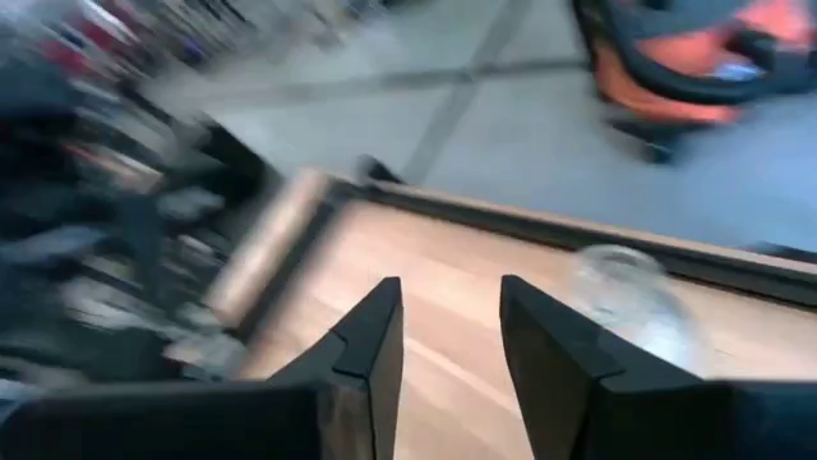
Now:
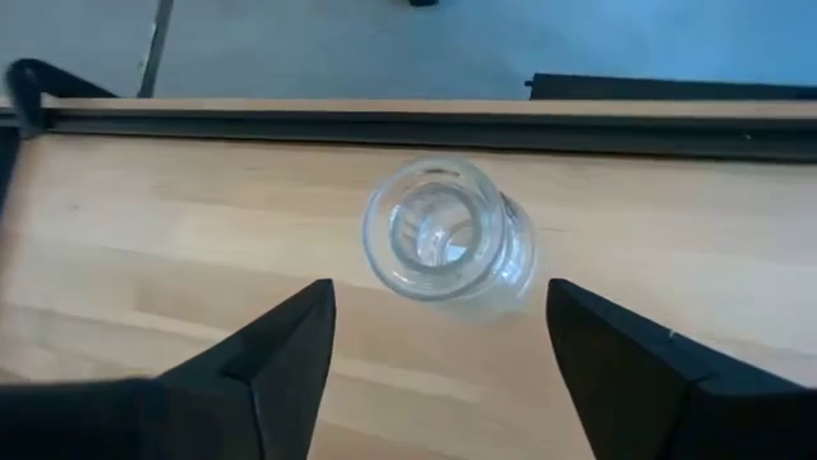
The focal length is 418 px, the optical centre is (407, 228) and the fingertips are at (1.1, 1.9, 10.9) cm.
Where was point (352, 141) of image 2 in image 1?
[569, 247]
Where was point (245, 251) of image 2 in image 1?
[466, 303]
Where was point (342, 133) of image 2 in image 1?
[564, 240]
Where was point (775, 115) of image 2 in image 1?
out of view
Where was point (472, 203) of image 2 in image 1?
[634, 280]
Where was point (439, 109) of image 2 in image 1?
[637, 236]
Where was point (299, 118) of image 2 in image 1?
[537, 224]
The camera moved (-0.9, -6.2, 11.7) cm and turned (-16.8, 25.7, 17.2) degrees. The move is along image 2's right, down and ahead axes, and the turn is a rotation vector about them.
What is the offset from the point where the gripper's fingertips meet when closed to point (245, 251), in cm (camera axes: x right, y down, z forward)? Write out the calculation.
In image 1: (466, 303)
Lens distortion: small
Corrected for the turn = (466, 303) rotated by (16.8, -25.7, -17.2) degrees = (277, 187)
Disparity in y = 187 - 251 = -64 px
Pixels from centre = 187 - 228 = -41 px
Depth = (focal length * move down - pixels from centre * move ahead) / disparity = (418 * (-6.2) - (-41) * 11.7) / (-64) = (-2591.6 - (-479.7)) / (-64) = -2111.9 / (-64) = 33.0 cm
Right of the camera = (x - centre x) * depth / focal length = (245 - 407) * 33.0 / 418 = -12.8 cm
Down from the camera = (y - centre y) * depth / focal length = (251 - 228) * 33.0 / 418 = 1.8 cm
From the fingertips = (right, down, depth) - fingertips = (-12.8, 1.8, 33.0) - (1.1, 1.9, 10.9) = (-13.9, -0.1, 22.1) cm
Would the fingertips close on that exact spot? no
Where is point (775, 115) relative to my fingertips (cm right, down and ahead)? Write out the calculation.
In image 1: out of view, so can't triangulate
Estimated depth ≈ 22.5 cm
Right of the camera ≈ 20.1 cm
Down from the camera ≈ -6.2 cm
From the fingertips = (right, down, depth) - fingertips = (20.1, -6.2, 22.5) - (1.1, 1.9, 10.9) = (19.0, -8.1, 11.6) cm
Would the fingertips close on that exact spot? no
